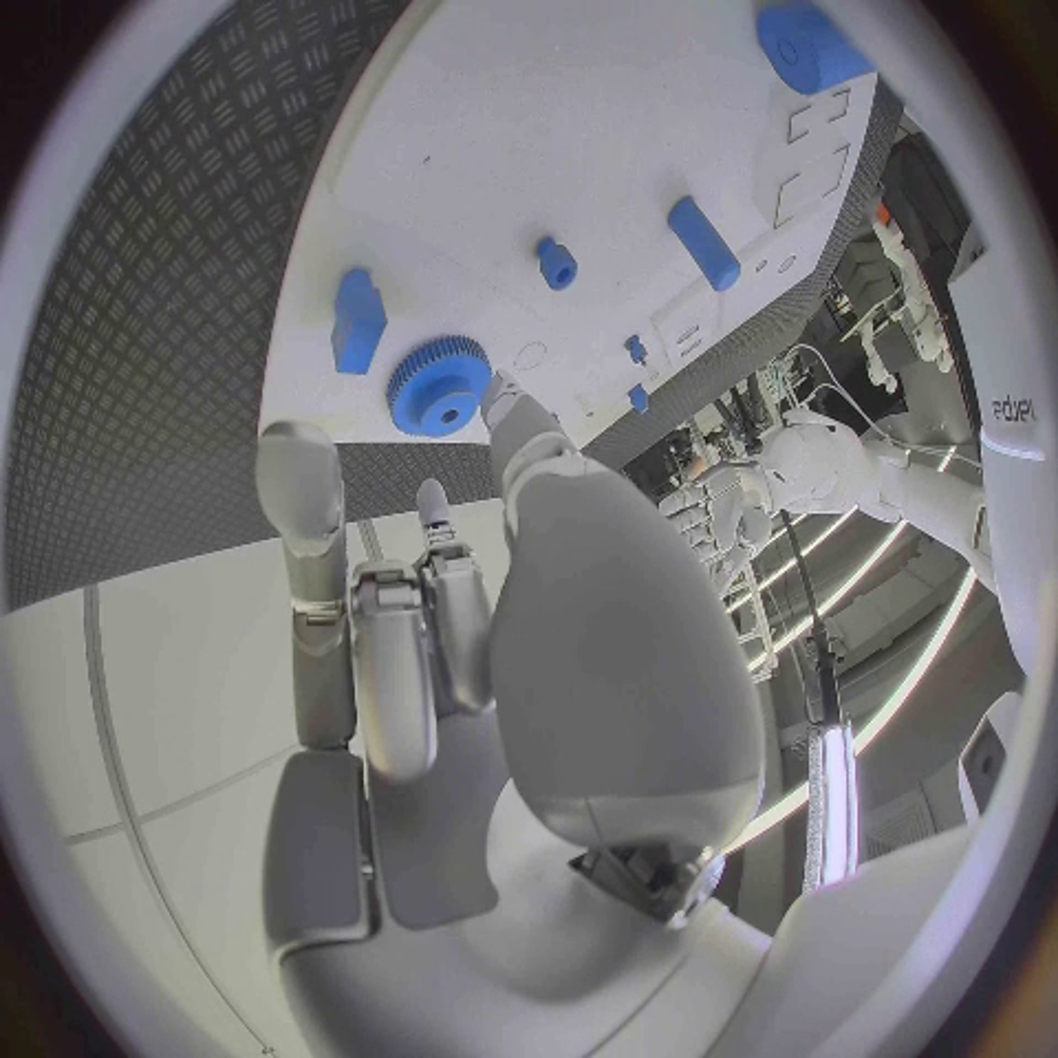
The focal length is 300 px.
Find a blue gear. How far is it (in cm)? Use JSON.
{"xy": [439, 386], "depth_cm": 14.0}
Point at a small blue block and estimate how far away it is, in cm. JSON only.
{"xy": [358, 307], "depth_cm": 7.8}
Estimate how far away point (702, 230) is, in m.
0.092
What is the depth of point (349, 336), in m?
0.079
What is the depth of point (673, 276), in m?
0.165
